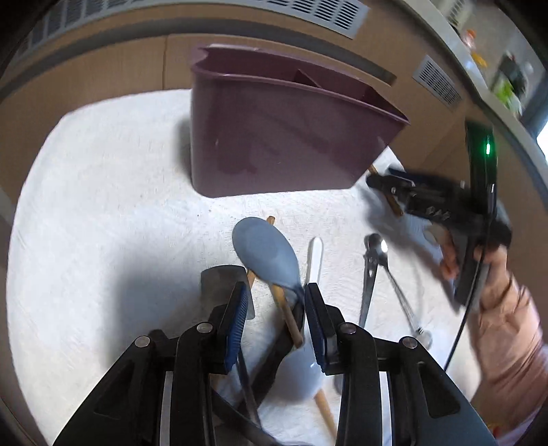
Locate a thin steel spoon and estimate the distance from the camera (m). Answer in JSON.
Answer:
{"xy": [394, 285], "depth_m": 0.183}

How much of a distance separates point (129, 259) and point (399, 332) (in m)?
0.237

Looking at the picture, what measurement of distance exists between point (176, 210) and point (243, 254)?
66 millimetres

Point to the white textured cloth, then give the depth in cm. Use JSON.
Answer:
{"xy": [103, 206], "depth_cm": 13.4}

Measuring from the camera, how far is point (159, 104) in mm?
218

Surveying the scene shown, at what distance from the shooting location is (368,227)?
209 mm

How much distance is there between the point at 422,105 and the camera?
1.255 ft

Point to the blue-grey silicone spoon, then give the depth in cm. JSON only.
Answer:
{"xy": [265, 254], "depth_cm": 14.6}

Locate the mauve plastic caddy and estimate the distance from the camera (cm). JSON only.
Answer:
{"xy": [284, 137], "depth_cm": 13.7}

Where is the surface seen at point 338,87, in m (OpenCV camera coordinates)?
(0.066, -0.148, 0.173)

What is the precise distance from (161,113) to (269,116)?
186 millimetres

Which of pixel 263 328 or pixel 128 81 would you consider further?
pixel 128 81

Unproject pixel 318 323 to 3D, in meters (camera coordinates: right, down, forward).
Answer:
(0.019, 0.040, 0.084)

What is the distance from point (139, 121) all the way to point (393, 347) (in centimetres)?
30.7

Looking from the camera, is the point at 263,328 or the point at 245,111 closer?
the point at 245,111

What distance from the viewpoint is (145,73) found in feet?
0.670

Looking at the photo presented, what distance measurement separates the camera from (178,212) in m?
0.155

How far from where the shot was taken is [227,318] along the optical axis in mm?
86

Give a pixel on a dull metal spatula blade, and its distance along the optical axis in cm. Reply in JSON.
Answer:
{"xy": [223, 285], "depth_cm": 13.2}

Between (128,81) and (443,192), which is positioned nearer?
(443,192)

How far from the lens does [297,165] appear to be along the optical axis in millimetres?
169

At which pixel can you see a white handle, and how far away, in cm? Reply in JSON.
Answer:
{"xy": [315, 257], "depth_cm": 17.2}

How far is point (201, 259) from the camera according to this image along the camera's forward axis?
5.64 inches
